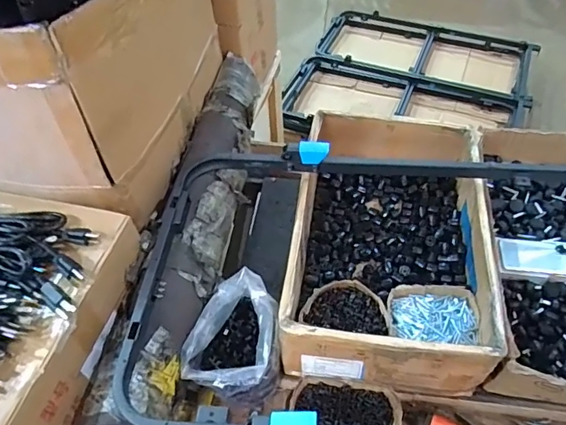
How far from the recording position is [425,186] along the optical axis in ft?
3.481

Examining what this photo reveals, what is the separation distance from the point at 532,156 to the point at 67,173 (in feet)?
3.129

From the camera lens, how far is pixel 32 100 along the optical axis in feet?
2.164

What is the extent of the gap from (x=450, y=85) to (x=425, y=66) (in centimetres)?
19.9

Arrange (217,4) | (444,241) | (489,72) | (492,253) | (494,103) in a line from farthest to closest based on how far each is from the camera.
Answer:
(489,72)
(494,103)
(217,4)
(444,241)
(492,253)

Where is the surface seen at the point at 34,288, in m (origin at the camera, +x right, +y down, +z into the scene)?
(-0.338, 0.104, 0.678)

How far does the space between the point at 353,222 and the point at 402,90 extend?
140.5 cm

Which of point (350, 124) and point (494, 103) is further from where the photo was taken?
point (494, 103)

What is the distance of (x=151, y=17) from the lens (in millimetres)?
744

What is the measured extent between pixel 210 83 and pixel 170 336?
596 millimetres

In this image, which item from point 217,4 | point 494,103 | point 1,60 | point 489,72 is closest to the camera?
point 1,60

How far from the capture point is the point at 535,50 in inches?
92.69

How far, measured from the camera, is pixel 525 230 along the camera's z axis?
100.1 centimetres

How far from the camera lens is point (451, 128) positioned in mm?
1006

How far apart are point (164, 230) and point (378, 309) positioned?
0.391 m

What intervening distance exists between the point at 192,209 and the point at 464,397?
0.583m

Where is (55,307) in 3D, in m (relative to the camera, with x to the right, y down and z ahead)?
(-0.303, 0.127, 0.660)

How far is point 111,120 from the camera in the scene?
717mm

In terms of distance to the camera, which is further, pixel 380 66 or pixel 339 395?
pixel 380 66

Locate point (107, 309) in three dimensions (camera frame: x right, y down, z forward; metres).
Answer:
(-0.263, 0.146, 0.739)

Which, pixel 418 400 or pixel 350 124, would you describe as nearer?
pixel 418 400

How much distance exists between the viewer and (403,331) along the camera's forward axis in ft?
2.653

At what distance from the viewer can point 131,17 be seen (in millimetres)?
696
